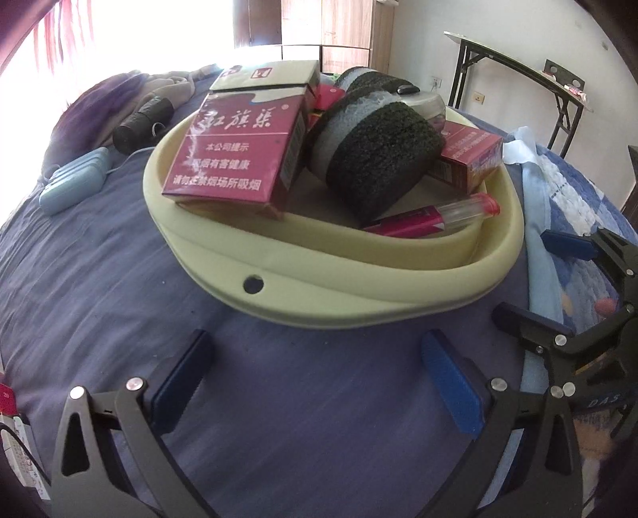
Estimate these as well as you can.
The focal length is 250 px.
Can you tell me whether the dark round roll at [379, 159] or the black roll at [144, 120] is closer to the camera? The dark round roll.
Is it more than 0.1 metres from the camera to the pale green basin at [319, 295]? (yes/no) No.
I need to know which is nearer the camera, the spot at [455, 114] or the red cigarette carton at [235, 159]. The red cigarette carton at [235, 159].
